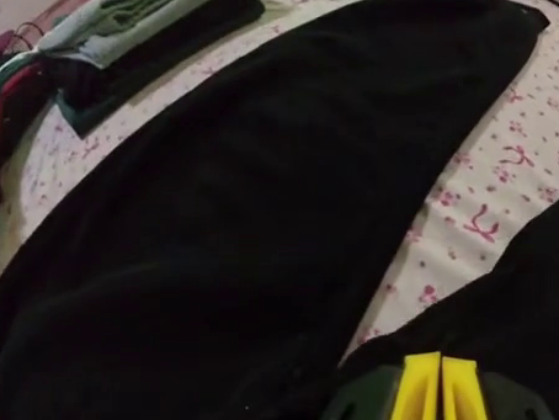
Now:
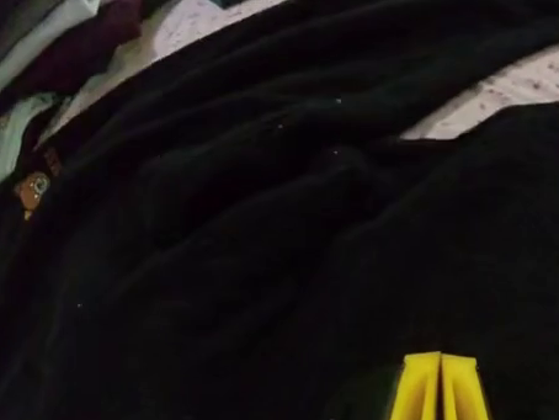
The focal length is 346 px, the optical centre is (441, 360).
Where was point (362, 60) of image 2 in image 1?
[235, 238]
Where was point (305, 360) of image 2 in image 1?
out of view
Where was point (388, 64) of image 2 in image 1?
[266, 235]
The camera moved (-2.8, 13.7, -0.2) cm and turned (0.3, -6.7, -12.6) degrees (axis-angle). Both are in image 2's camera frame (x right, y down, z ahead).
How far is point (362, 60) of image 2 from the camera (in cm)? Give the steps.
Match in image 1: (235, 238)
Lens distortion: too large to triangulate
Estimated depth: about 21.4 cm
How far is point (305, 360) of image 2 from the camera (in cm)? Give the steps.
Match in image 1: out of view, so can't triangulate
Estimated depth: about 17.1 cm
